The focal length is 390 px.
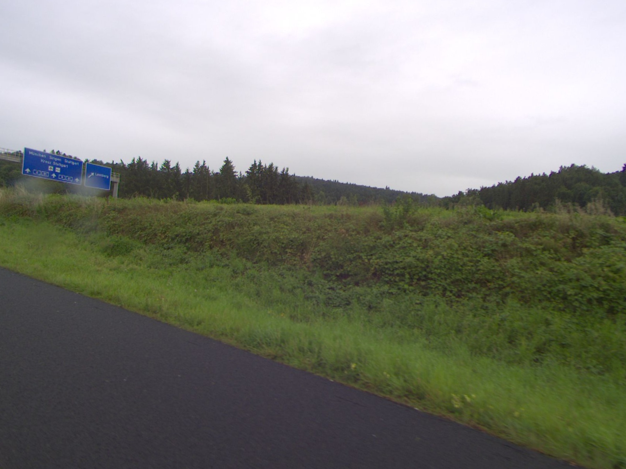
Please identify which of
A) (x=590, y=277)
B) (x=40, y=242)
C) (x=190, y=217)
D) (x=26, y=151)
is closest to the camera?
(x=590, y=277)

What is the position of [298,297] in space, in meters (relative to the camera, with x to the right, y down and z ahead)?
(-0.35, 1.45, 9.12)

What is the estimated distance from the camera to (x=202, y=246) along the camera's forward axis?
1288 cm

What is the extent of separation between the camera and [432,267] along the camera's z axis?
8822 millimetres

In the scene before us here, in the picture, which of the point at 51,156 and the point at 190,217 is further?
the point at 51,156

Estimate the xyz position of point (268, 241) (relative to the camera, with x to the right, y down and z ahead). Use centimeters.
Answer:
(-129, 21, 1135)

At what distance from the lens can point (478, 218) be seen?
10.1 m

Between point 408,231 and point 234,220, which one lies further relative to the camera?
point 234,220

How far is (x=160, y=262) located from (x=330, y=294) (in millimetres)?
6053

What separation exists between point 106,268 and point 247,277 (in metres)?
4.04

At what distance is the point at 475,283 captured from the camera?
815 centimetres

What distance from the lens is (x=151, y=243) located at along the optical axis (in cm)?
1386

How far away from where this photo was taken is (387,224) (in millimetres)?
11112

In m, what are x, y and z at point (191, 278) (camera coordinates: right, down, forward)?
(-3.31, 1.16, 10.50)

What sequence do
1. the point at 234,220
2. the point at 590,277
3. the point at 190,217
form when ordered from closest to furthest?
the point at 590,277 → the point at 234,220 → the point at 190,217

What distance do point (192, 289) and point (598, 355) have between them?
26.6ft

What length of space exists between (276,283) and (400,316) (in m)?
3.36

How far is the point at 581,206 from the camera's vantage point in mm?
9260

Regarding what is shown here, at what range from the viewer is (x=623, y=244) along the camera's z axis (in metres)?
8.19

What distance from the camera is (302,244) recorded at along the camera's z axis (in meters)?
11.2

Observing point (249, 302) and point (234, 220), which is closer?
point (249, 302)

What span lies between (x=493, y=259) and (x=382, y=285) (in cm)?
255

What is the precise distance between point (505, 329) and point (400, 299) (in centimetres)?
219
